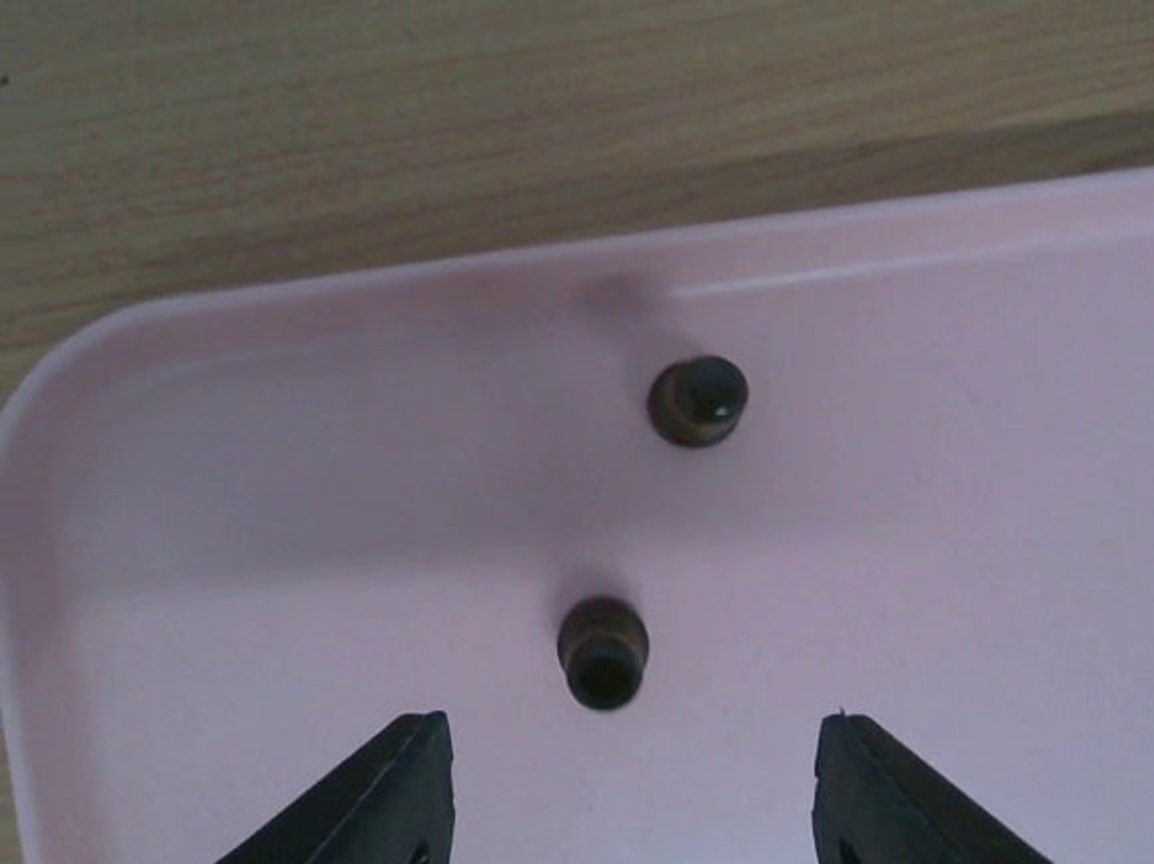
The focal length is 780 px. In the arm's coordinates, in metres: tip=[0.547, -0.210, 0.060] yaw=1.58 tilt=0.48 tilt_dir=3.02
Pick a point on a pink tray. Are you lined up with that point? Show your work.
Pink tray: at (312, 509)
Where the gripper would land: (630, 729)
Error right in the picture: about -0.053 m
Error up in the picture: about 0.031 m
Picture right, in the arm's axes = (cos(yaw), sin(yaw)) = (cos(1.58), sin(1.58)) = (-0.009, 1.000)
Picture up, in the arm's axes = (-sin(yaw), cos(yaw)) = (-1.000, -0.009)
Move = error right * picture right + error up * picture up = -0.053 * (-0.009, 1.000) + 0.031 * (-1.000, -0.009) = (-0.031, -0.053) m
Target = tip + move = (0.547, -0.210) + (-0.031, -0.053) = (0.516, -0.263) m
Length of the move = sqrt((-0.031)^2 + (-0.053)^2) = 0.061 m
Lined up (within 0.02 m)? 0.061 >= 0.02, so no
